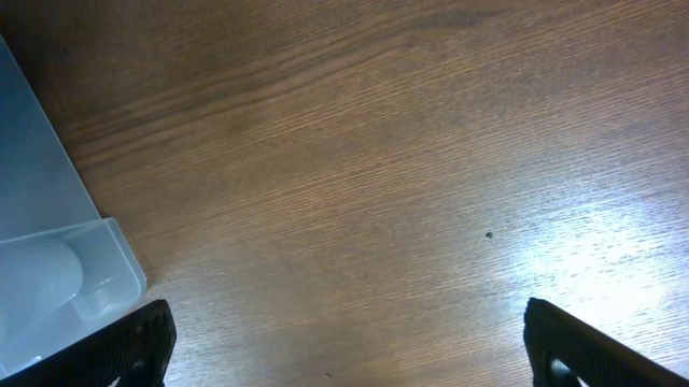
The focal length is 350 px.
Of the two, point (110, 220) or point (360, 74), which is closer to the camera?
point (360, 74)

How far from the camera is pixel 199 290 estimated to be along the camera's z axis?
0.965 feet

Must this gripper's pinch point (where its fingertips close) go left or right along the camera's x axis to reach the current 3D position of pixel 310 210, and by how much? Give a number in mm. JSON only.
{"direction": "left", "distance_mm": 24}

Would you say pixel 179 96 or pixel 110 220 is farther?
pixel 110 220

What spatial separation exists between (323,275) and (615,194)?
22.2 cm

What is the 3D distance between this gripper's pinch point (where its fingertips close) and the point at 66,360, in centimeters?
6.0

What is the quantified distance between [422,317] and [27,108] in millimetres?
354

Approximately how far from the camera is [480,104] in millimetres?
245

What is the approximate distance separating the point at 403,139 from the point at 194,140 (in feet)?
0.525

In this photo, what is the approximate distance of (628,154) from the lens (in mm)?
242

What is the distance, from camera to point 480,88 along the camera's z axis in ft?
0.799

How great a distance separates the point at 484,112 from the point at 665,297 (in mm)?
193

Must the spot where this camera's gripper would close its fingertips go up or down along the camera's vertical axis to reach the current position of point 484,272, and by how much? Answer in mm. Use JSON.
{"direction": "down", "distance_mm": 27}

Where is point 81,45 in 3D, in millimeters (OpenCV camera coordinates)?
(-200, -113, 266)

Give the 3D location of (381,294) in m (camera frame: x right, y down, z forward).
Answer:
(0.032, 0.081, 0.278)

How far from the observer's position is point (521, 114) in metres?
0.244

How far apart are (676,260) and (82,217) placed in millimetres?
459

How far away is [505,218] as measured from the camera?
25.8cm

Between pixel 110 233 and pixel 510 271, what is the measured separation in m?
0.323

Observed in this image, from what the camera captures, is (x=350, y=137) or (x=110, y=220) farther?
(x=110, y=220)

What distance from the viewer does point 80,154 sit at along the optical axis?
0.926 ft

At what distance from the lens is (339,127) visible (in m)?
0.258

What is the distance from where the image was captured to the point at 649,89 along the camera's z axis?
0.764 ft

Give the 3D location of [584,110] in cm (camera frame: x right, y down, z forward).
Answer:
(16.8, -5.7, 23.9)

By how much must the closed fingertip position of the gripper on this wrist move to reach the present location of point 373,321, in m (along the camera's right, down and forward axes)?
(0.026, 0.070, 0.188)
